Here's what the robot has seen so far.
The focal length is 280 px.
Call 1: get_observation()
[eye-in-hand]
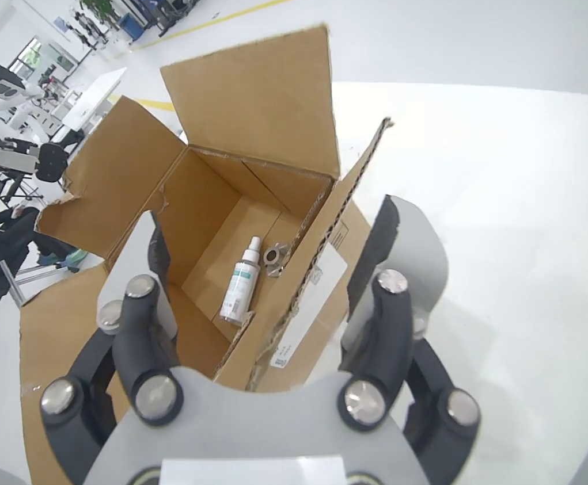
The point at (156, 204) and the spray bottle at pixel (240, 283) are 18.8 cm apart.
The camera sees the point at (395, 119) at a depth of 44.8 cm.
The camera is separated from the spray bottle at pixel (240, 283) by 41.8 cm.
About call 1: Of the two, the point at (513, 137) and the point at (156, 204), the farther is the point at (156, 204).
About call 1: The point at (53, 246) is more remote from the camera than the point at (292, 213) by 145.9 cm.
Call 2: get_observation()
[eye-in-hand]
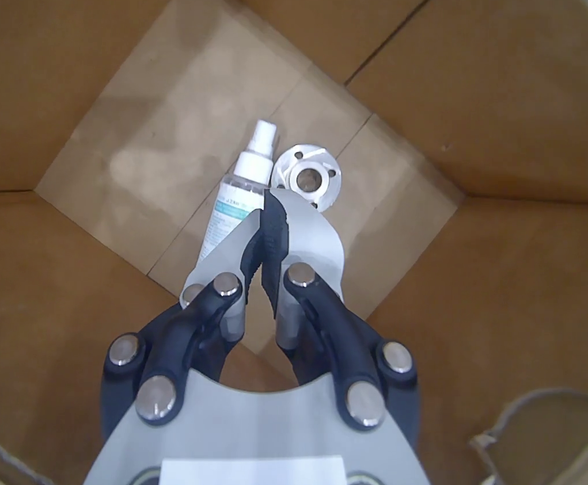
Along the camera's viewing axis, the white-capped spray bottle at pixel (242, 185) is 17.8 cm out.
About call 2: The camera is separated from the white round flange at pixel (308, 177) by 21.7 cm.
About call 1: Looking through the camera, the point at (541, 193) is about 30.8 cm away.
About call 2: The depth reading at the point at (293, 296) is 8.2 cm.
